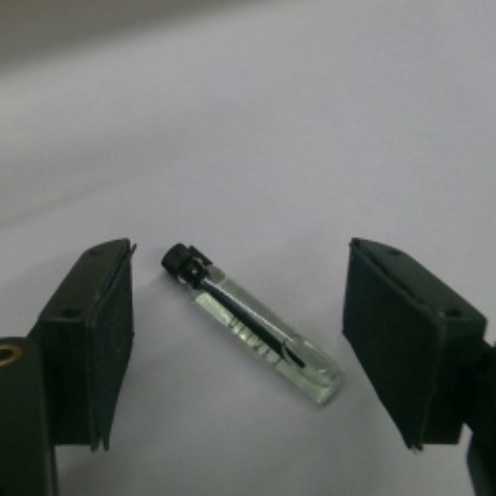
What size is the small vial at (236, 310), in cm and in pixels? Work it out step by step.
Physical span ≈ 5.3 cm
Edges: (166, 254), (335, 390)
Span in the image = √((335 - 166)² + (390 - 254)²) = 217 px
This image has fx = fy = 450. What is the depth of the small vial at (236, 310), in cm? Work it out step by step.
Distance from the camera = focal length × physical span / span in the image = 450 × 5.3 / 217 = 11.0 cm
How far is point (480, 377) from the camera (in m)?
0.067
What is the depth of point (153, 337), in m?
0.112
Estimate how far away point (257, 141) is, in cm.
14.9
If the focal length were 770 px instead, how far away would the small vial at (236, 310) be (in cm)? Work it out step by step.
Distance from the camera = focal length × physical span / span in the image = 770 × 5.3 / 217 = 18.8 cm
